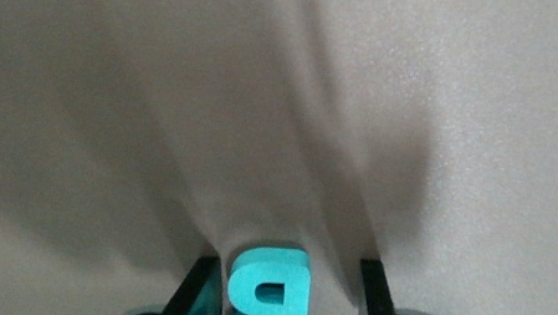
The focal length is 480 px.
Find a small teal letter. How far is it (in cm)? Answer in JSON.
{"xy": [270, 277], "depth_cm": 14.3}
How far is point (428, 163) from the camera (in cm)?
14.2
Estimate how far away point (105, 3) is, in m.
0.127
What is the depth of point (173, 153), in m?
0.141
